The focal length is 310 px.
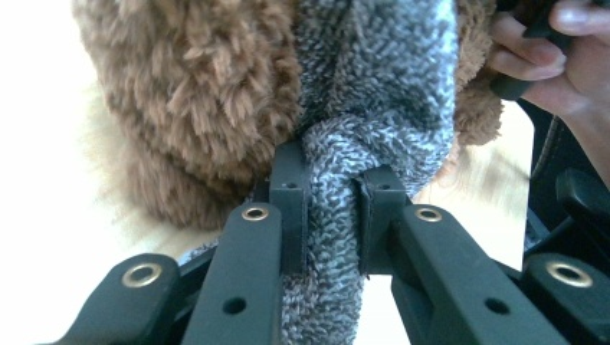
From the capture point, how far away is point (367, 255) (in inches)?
3.27

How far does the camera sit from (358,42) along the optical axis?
83 millimetres

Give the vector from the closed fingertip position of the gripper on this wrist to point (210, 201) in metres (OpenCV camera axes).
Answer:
(-0.049, 0.018, 0.038)

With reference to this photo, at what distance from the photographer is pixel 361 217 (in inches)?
3.36

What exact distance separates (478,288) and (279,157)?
0.064 metres

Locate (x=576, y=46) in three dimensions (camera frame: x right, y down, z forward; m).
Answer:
(0.169, -0.079, 0.194)

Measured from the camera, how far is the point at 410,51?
0.082 metres

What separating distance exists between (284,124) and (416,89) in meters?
0.047

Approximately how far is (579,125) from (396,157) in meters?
0.232

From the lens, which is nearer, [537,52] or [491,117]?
[537,52]

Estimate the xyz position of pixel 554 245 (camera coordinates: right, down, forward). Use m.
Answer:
(0.316, 0.092, 0.393)

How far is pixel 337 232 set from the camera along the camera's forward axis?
8.4cm

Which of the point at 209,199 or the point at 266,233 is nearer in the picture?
the point at 266,233

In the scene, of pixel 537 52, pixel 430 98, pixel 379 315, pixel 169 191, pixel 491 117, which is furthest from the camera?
pixel 491 117

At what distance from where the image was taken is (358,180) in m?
0.088

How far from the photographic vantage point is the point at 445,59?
8.3cm

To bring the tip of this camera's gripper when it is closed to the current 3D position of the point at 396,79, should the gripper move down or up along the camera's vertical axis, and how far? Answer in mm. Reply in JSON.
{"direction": "up", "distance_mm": 21}

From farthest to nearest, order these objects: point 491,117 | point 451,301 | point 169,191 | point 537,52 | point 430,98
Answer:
point 491,117, point 537,52, point 169,191, point 430,98, point 451,301

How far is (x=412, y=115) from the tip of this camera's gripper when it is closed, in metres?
0.034

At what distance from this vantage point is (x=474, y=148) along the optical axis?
0.322m

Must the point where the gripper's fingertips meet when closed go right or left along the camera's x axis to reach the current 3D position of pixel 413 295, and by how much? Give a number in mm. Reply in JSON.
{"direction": "right", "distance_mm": 20}

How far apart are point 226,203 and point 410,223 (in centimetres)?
10.0

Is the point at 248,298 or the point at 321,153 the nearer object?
the point at 248,298

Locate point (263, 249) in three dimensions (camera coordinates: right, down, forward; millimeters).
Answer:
(-8, 15, 63)

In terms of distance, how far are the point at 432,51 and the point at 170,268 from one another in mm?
81

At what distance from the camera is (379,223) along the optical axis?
80 mm
